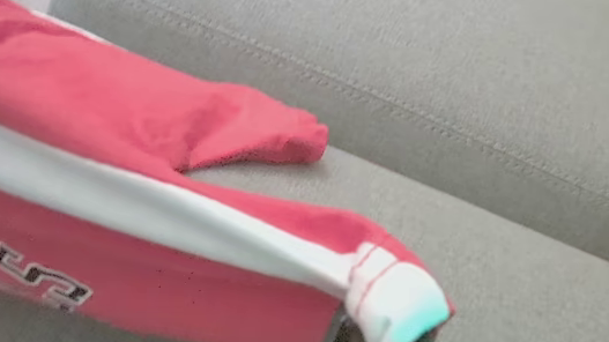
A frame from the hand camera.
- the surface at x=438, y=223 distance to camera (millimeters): 284
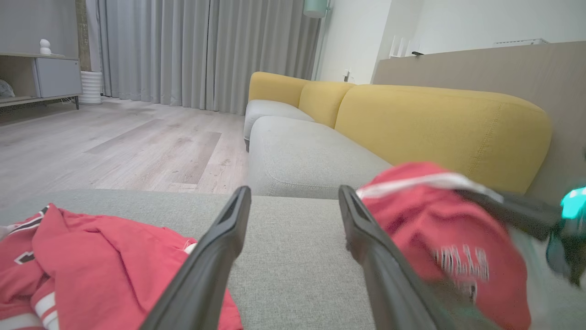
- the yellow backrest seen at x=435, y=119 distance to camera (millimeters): 794
